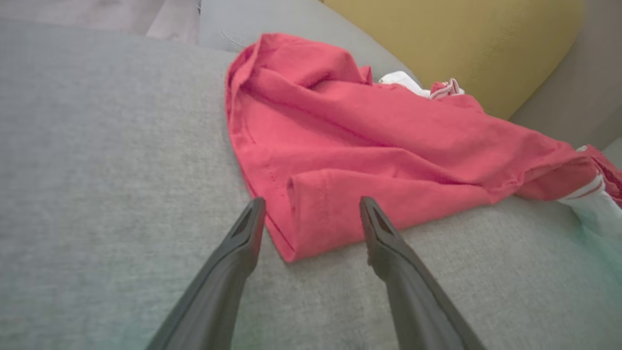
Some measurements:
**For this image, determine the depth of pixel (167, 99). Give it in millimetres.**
Approximately 161 millimetres.

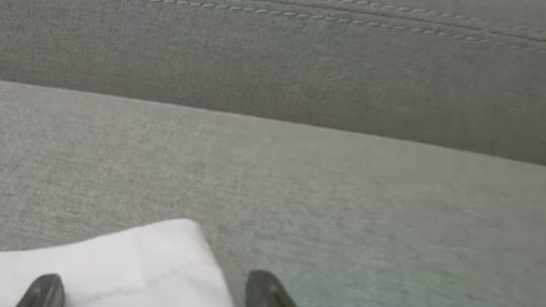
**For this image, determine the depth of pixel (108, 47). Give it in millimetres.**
Approximately 251 millimetres.

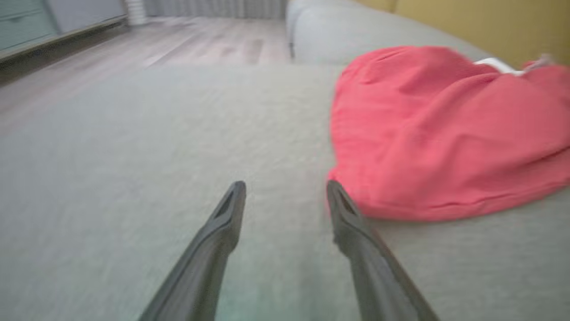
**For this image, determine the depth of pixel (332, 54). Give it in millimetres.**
Approximately 572 millimetres.

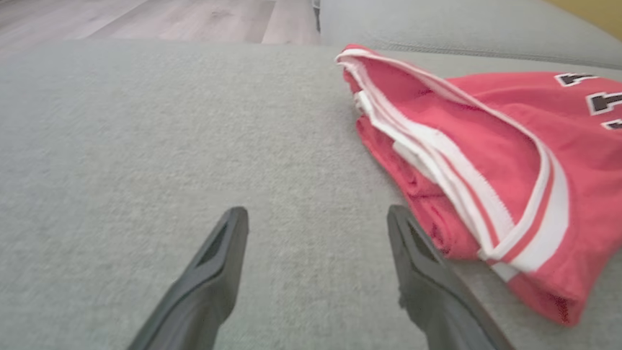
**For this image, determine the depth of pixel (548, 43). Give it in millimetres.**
Approximately 592 millimetres.

